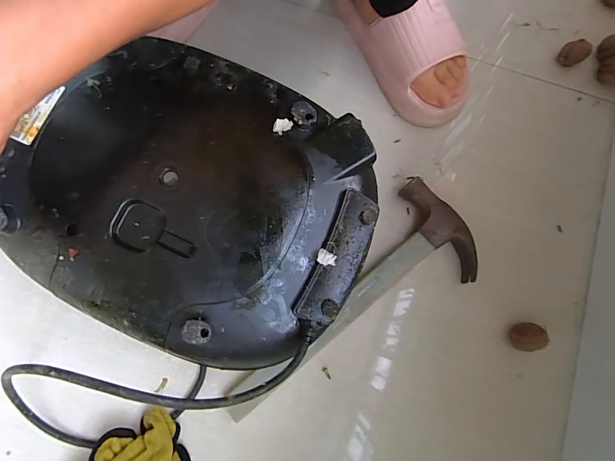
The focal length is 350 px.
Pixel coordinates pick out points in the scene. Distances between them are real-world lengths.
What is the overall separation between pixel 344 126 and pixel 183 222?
0.174 metres

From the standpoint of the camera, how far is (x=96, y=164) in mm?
295

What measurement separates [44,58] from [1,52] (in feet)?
0.071

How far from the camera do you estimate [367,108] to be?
1.543 ft

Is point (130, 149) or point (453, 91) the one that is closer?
point (130, 149)

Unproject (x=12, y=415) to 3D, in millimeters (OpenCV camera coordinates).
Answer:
(-315, 196, 354)

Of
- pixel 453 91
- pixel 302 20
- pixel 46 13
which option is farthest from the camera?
pixel 302 20

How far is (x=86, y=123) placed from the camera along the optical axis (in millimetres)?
296

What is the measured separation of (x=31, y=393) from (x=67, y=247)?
193 mm

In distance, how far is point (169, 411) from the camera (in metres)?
0.355

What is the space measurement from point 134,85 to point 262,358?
10.99 inches

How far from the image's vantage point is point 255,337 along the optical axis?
30.3 cm

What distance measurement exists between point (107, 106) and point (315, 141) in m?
0.197

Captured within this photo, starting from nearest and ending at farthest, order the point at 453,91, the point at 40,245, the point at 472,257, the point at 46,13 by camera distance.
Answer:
1. the point at 46,13
2. the point at 40,245
3. the point at 472,257
4. the point at 453,91

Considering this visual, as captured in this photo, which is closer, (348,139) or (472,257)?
(348,139)

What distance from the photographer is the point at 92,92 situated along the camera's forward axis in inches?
11.69

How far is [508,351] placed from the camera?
401 mm

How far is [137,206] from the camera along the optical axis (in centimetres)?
29.5

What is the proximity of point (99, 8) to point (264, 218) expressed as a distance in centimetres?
19.1

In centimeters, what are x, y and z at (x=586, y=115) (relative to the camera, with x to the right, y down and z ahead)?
(37.3, -15.8, 49.4)

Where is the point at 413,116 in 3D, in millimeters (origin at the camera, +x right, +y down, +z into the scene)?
(137, -151, 462)

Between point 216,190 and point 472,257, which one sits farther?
point 472,257

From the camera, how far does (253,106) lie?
0.321 meters
